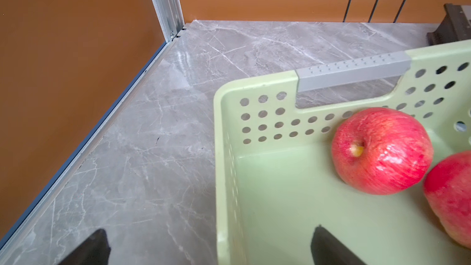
How far is the green basket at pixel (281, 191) laterally from where the fingertips are in cm? Positive means right.
+6.3
What lateral offset separates the red apple at pixel (383, 152) from the gripper's fingertips in cm? Use signs: + is right.
+12.6
What's the along-axis gap between the gripper tips and the red apple at pixel (383, 152) in cm?
6.4
